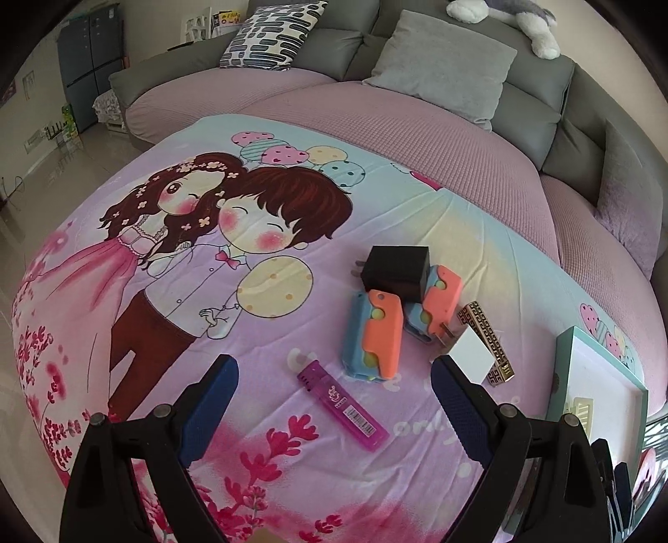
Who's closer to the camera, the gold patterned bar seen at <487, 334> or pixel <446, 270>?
The gold patterned bar seen at <487, 334>
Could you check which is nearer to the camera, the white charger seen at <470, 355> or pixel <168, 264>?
The white charger seen at <470, 355>
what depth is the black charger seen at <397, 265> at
Roughly 7.8 in
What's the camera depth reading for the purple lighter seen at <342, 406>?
Roughly 6.5 in
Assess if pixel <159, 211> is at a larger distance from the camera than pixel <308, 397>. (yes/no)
Yes
